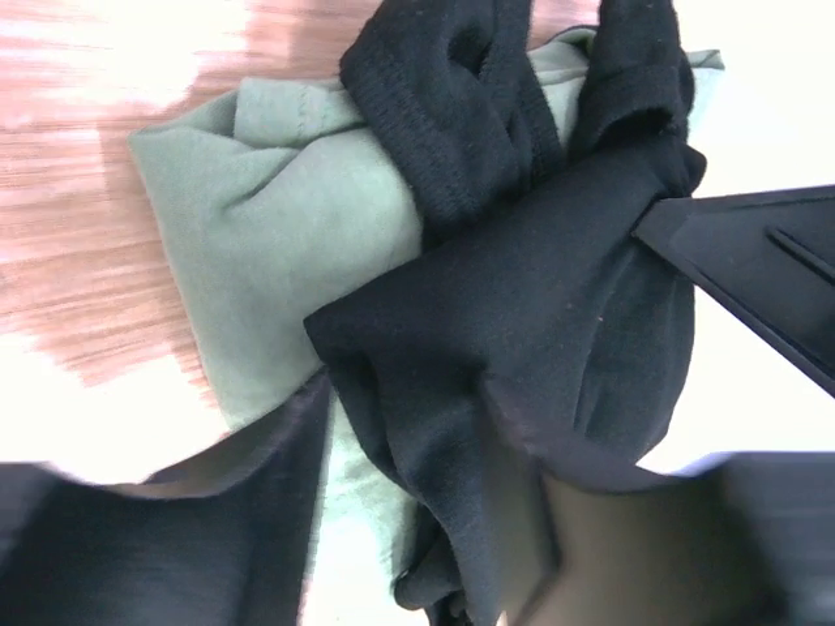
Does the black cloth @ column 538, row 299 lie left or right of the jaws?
Right
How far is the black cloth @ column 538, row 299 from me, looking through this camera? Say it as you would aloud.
One hundred forty-six millimetres
